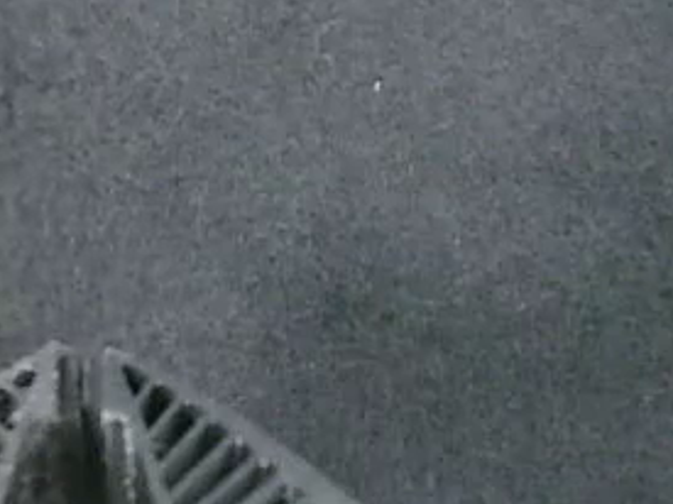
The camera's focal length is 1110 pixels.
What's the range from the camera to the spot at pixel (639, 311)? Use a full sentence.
The z-distance from the camera to the spot at pixel (639, 311) is 18.7 centimeters.
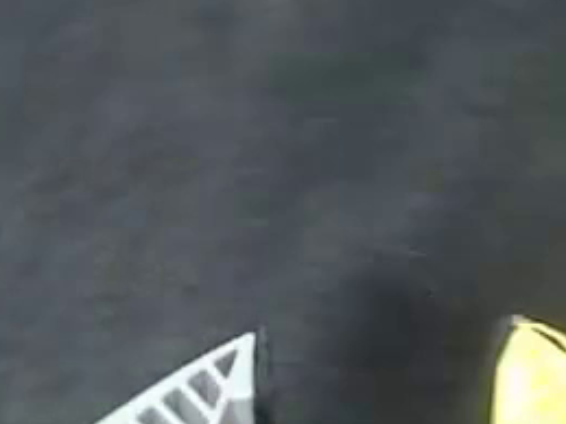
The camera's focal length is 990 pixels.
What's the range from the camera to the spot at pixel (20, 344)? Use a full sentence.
The z-distance from the camera to the spot at pixel (20, 344) is 15.7 centimeters.
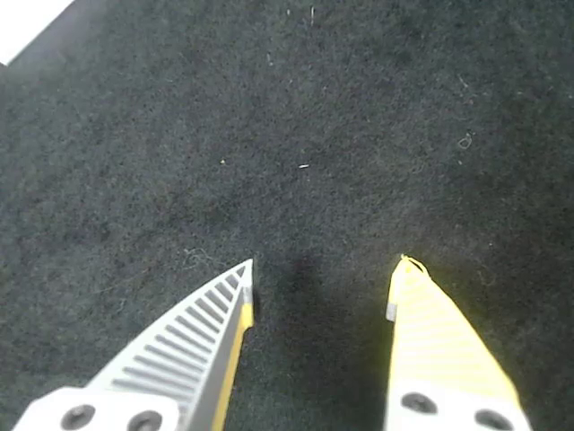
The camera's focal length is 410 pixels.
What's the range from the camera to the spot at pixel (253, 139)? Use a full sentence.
The z-distance from the camera to the spot at pixel (253, 139) is 14.0 centimeters.
